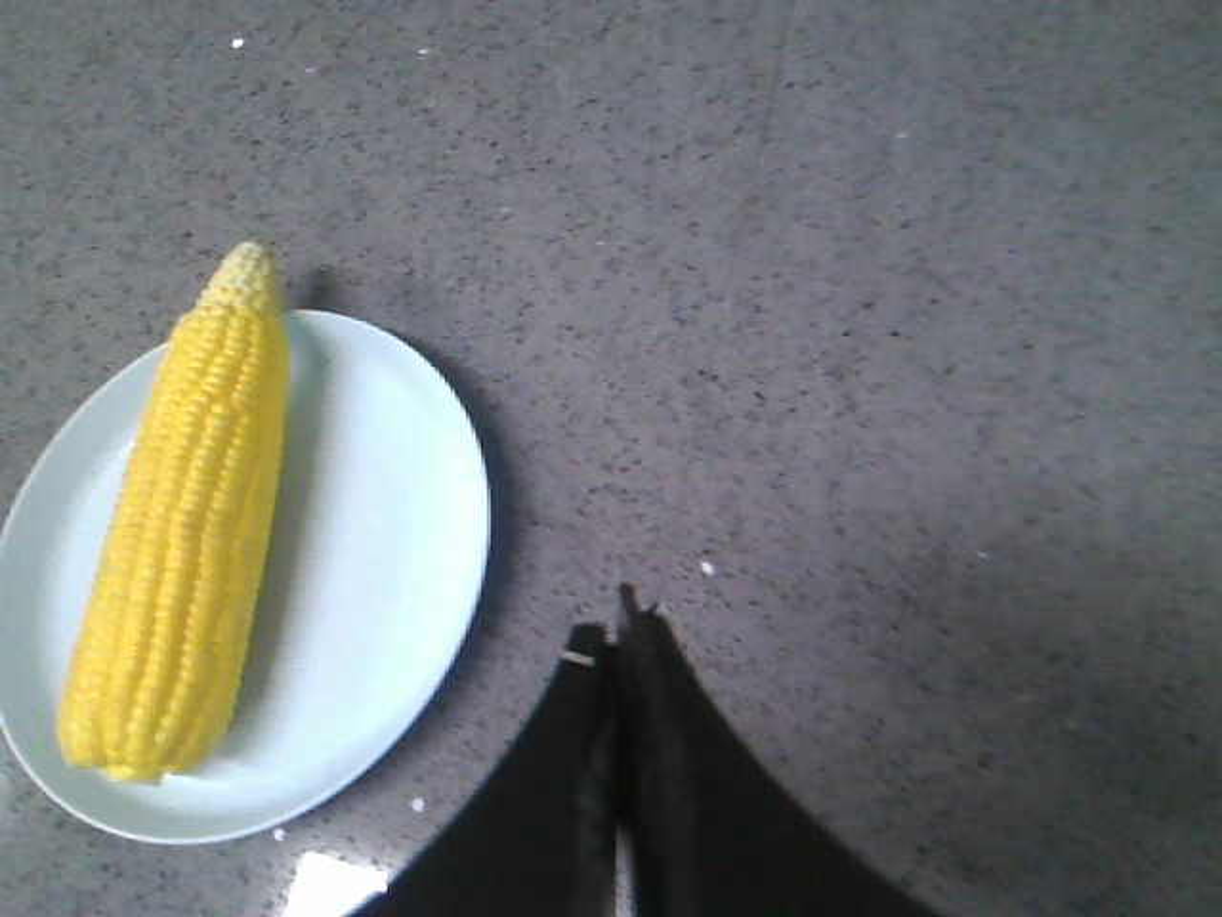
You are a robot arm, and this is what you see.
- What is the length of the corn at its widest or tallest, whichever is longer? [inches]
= 7.0
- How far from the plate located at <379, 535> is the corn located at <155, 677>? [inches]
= 3.2
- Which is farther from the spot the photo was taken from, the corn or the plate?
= plate
